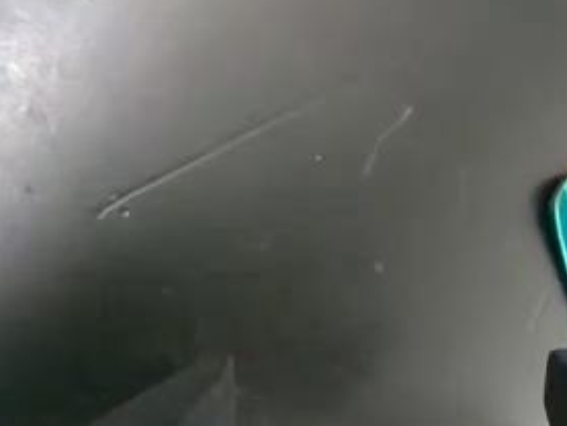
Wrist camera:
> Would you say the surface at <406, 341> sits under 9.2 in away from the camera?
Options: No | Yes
Yes
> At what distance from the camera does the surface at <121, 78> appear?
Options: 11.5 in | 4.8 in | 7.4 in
4.8 in
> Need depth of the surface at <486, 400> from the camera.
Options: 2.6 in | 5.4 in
5.4 in
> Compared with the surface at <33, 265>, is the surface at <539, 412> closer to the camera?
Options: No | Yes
No
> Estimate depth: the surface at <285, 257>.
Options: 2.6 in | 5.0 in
5.0 in
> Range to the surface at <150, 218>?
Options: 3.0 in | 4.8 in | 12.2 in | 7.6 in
4.8 in
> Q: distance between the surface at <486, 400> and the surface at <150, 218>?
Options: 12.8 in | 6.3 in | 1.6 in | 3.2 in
3.2 in
